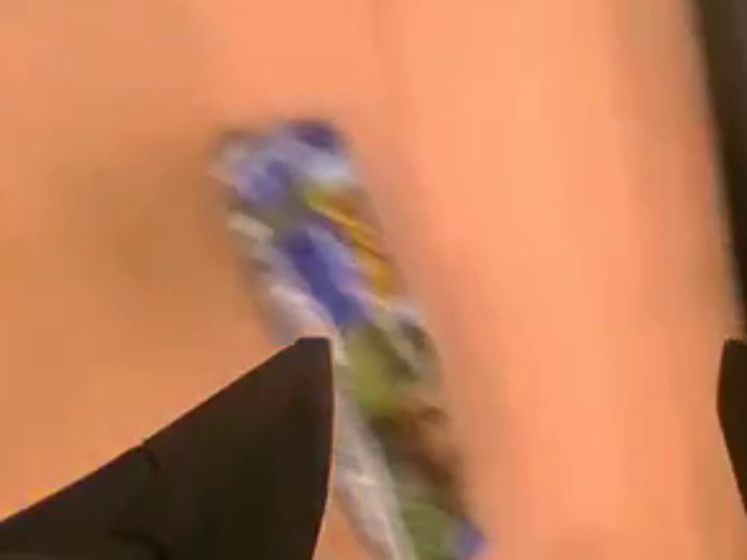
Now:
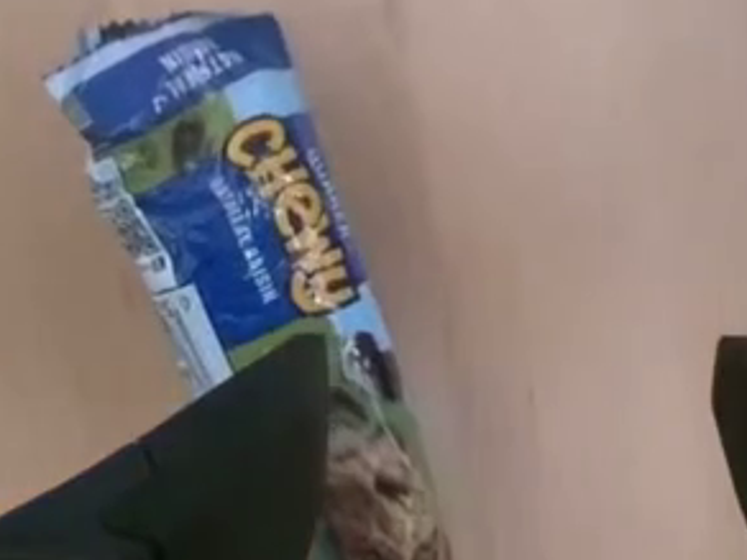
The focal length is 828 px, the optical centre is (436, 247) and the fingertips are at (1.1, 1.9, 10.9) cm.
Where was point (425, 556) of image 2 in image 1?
[453, 458]
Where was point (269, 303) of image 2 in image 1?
[352, 303]
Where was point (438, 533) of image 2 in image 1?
[458, 443]
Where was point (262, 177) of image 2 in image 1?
[338, 223]
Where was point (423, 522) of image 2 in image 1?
[450, 437]
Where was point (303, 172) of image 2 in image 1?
[362, 219]
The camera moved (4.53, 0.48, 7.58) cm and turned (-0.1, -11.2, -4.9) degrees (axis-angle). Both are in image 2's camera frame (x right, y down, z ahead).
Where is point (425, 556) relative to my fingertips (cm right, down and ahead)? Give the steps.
In image 1: (453, 458)
Lens distortion: small
With the camera's turn undone = (453, 458) rotated by (0.1, 11.2, 4.9) degrees = (599, 469)
Shift in x = 599 - 425 = 174 px
Pixels from centre = 599 - 436 = 163 px
Depth = (focal length * move right - pixels from centre * move ahead) / shift = (828 * 4.53 - 163 * 7.58) / 174 = (3750.84 - 1235.54) / 174 = 2515.3 / 174 = 14.5 cm
Right of the camera = (x - centre x) * depth / focal length = (425 - 436) * 14.5 / 828 = -0.2 cm
Down from the camera = (y - centre y) * depth / focal length = (556 - 247) * 14.5 / 828 = 5.4 cm
From the fingertips = (right, down, depth) - fingertips = (-0.2, 5.4, 14.5) - (1.1, 1.9, 10.9) = (-1.3, 3.5, 3.6) cm
Between the fingers? no
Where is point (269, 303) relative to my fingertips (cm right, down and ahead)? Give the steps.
In image 1: (352, 303)
Lens distortion: small
With the camera's turn undone = (352, 303) rotated by (0.1, 11.2, 4.9) degrees = (510, 301)
Shift in x = 510 - 269 = 241 px
Pixels from centre = 510 - 436 = 74 px
Depth = (focal length * move right - pixels from centre * move ahead) / shift = (828 * 4.53 - 74 * 7.58) / 241 = (3750.84 - 560.92) / 241 = 3189.92 / 241 = 13.2 cm
Right of the camera = (x - centre x) * depth / focal length = (269 - 436) * 13.2 / 828 = -2.7 cm
Down from the camera = (y - centre y) * depth / focal length = (303 - 247) * 13.2 / 828 = 0.9 cm
From the fingertips = (right, down, depth) - fingertips = (-2.7, 0.9, 13.2) - (1.1, 1.9, 10.9) = (-3.8, -1.0, 2.3) cm
Between the fingers? no
